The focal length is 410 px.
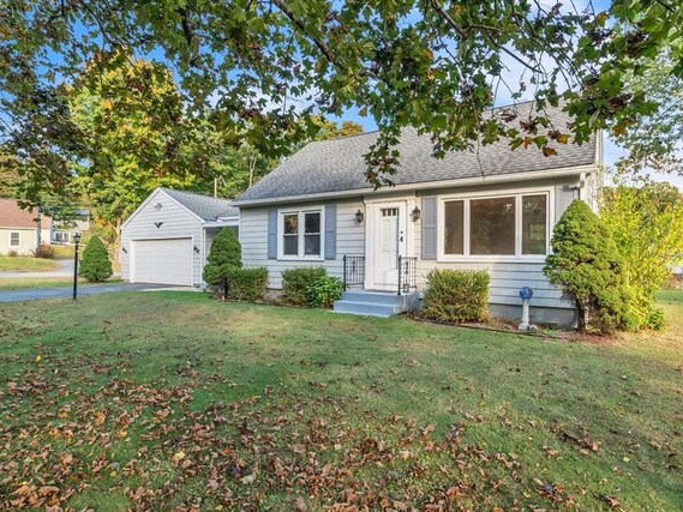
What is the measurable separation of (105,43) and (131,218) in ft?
52.5

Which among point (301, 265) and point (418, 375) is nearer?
point (418, 375)

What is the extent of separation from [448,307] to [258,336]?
12.3ft

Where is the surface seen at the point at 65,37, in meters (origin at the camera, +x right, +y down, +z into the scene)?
(-2.92, -2.31, 4.31)

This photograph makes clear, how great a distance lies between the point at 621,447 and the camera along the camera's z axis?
3.03 m

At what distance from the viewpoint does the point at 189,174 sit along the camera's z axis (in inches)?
178

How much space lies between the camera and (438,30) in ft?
10.3

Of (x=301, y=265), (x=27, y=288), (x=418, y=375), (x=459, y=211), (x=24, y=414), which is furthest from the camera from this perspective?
(x=27, y=288)

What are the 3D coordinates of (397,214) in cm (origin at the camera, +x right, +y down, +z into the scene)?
(135, -100, 974)

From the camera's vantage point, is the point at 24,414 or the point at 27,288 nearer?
the point at 24,414

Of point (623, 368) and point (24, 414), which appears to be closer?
point (24, 414)

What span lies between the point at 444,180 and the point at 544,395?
222 inches

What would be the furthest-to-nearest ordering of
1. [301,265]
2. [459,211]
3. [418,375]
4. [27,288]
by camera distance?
[27,288]
[301,265]
[459,211]
[418,375]

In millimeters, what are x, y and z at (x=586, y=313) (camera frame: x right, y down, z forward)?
(4290, 1009, 7175)

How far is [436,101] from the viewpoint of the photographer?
3.28 m

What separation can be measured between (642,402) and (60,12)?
693 cm

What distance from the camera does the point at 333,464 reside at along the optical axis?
277 cm

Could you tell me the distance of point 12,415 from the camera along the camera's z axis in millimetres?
3484

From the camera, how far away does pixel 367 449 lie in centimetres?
297

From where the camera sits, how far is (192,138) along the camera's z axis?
13.9 ft

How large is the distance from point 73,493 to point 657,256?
30.2ft

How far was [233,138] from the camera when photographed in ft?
10.4

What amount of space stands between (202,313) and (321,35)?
296 inches
